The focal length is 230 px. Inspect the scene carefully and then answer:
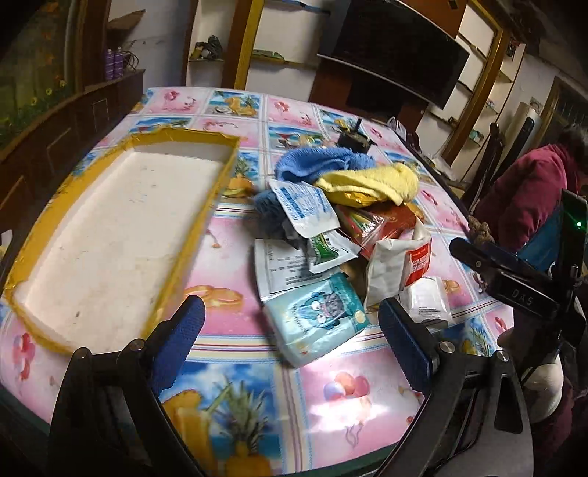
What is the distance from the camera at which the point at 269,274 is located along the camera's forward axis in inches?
7.26

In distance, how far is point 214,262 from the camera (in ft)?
0.642

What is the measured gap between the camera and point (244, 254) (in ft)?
0.689

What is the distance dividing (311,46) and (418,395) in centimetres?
177.2

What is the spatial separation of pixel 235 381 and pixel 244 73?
63.36 inches

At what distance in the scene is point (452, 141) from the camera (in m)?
1.766

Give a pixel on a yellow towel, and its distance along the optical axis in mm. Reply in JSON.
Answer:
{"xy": [370, 181], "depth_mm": 240}

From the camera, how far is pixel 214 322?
6.29 inches

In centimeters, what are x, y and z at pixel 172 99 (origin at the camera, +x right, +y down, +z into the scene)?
(-29.0, -34.1, 41.7)

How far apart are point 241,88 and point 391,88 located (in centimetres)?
116.6

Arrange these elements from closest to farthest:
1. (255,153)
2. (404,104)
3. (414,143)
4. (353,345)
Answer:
(353,345) < (255,153) < (404,104) < (414,143)

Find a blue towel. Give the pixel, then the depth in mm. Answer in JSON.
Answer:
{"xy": [315, 163], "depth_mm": 261}

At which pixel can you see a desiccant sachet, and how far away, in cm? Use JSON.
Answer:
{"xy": [304, 210], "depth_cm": 19.2}

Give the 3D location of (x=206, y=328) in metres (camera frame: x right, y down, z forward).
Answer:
(-0.064, 0.068, 0.155)

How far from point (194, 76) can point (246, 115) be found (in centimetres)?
118.2

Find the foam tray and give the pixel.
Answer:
(205, 220)

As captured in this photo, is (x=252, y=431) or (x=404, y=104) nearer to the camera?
(x=252, y=431)

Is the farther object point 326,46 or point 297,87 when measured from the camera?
point 297,87

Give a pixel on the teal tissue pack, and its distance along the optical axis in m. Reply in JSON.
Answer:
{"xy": [317, 315], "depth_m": 0.163}

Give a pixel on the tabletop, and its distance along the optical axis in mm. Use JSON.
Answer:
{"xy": [238, 238], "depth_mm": 221}

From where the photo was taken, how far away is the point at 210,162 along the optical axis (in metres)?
0.294

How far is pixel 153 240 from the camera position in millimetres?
191

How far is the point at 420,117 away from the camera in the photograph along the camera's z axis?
159.9 cm
